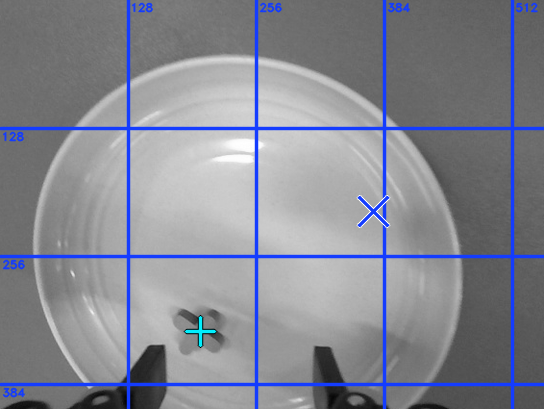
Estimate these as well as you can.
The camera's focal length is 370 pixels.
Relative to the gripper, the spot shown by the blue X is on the right.
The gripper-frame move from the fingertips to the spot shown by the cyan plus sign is 2.2 cm left, 0.9 cm up and 3.2 cm forward.
